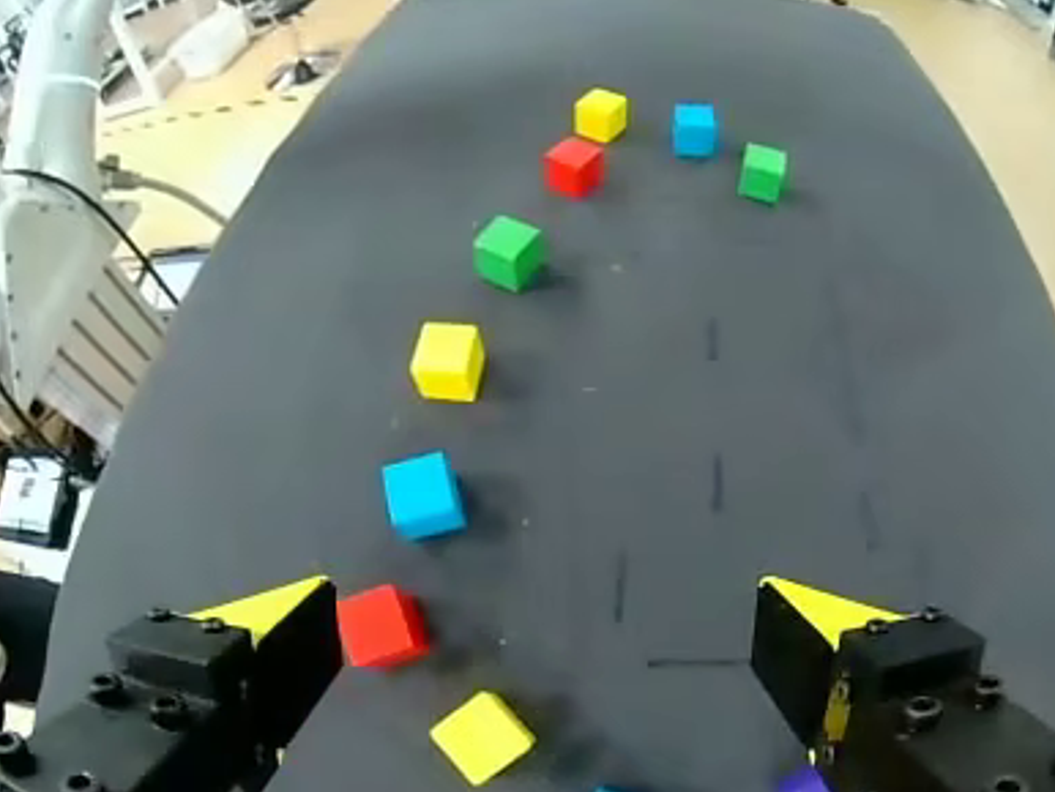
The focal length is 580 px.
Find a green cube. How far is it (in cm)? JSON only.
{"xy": [509, 247], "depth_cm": 33.4}
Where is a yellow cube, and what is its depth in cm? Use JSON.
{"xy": [479, 733], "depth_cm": 19.8}
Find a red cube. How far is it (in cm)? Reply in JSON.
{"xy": [381, 629], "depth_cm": 22.2}
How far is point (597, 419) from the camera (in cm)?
30.5
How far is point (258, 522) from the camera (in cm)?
27.8
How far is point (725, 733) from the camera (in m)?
0.219
